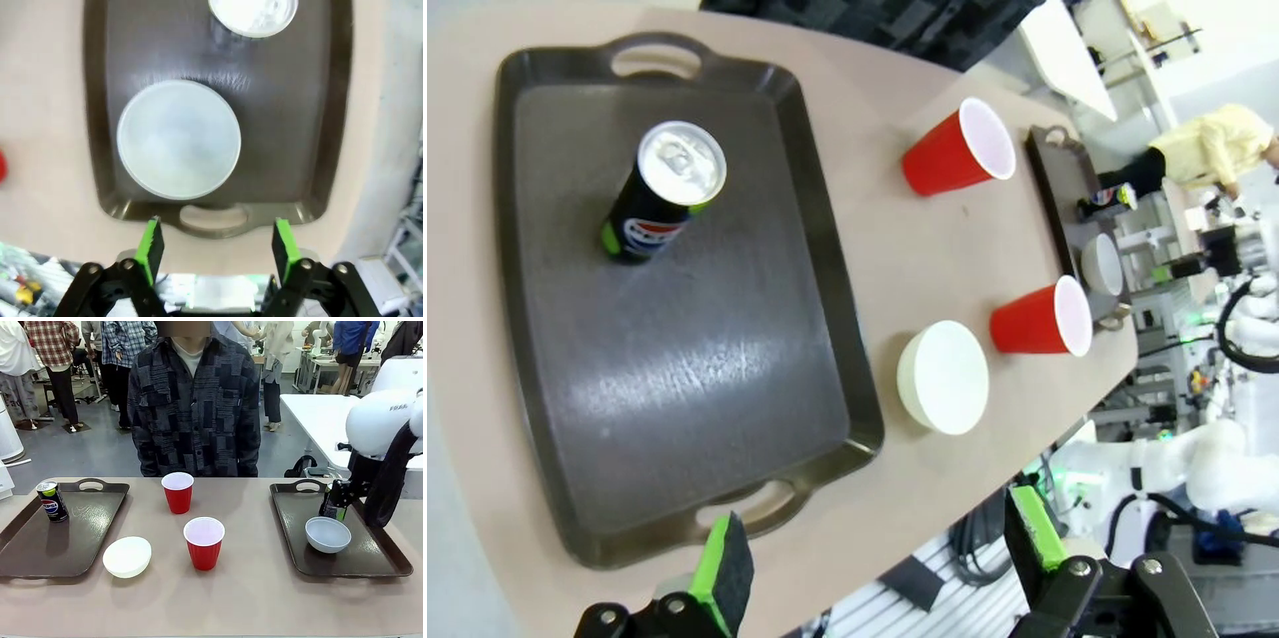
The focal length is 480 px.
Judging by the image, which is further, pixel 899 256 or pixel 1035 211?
pixel 1035 211

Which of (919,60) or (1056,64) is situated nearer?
(919,60)

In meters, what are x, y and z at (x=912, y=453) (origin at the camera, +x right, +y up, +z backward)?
(0.061, -0.131, -0.481)

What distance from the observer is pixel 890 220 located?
518mm

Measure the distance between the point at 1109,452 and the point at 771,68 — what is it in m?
0.947

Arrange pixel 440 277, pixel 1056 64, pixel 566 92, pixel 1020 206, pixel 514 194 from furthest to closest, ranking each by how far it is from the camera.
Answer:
pixel 1056 64
pixel 1020 206
pixel 566 92
pixel 514 194
pixel 440 277

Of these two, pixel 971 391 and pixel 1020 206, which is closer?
pixel 971 391

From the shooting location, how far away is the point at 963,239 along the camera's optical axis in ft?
1.965

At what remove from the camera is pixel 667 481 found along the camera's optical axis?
1.052 ft

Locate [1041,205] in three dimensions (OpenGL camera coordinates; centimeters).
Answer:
(32.4, 20.8, -77.0)

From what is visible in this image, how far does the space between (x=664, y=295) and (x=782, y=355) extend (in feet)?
0.368

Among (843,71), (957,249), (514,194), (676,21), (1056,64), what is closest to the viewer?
(514,194)

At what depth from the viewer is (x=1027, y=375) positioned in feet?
2.128

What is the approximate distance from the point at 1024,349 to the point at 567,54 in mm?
579

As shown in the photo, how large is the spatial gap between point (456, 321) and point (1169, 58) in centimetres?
449.9

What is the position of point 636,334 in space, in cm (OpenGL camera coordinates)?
(-15.5, -0.6, -32.5)

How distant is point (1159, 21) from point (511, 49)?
180.57 inches

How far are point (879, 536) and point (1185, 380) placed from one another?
6.517ft

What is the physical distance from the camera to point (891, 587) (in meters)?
0.602

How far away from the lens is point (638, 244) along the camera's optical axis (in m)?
0.290

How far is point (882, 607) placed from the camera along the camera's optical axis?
0.593 metres

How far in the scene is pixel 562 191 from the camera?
30.0 cm

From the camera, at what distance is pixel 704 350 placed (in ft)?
1.173
